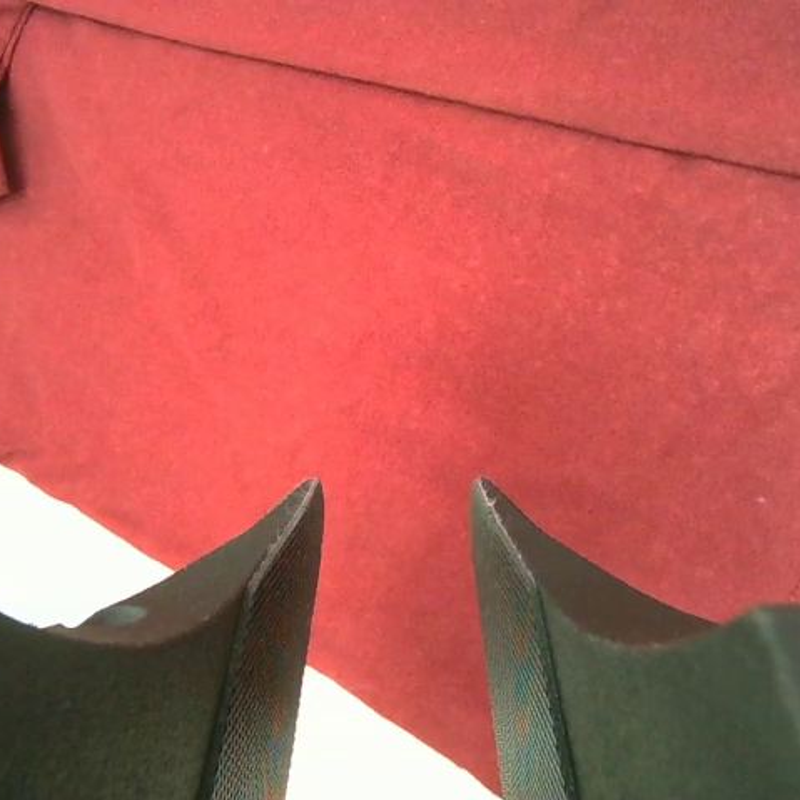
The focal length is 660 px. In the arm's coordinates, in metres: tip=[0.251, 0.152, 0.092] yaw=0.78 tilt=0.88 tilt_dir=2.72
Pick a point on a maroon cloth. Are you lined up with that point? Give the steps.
Maroon cloth: at (453, 249)
Where the gripper would land if lowered straight down: (491, 452)
Gap right in the picture: about -0.013 m
Gap up in the picture: about 0.068 m
Picture right, in the arm's axes = (cos(yaw), sin(yaw)) = (cos(0.78), sin(0.78)) = (0.711, 0.703)
Picture up, in the arm's axes = (-sin(yaw), cos(yaw)) = (-0.703, 0.711)
Move = gap right * picture right + gap up * picture up = -0.013 * (0.711, 0.703) + 0.068 * (-0.703, 0.711) = (-0.057, 0.039) m
New position = tip + move = (0.251, 0.152) + (-0.057, 0.039) = (0.194, 0.191) m
Length of the move = sqrt((-0.057)^2 + 0.039^2) = 0.069 m
Lined up (within 0.02 m)? 0.069 >= 0.02, so no
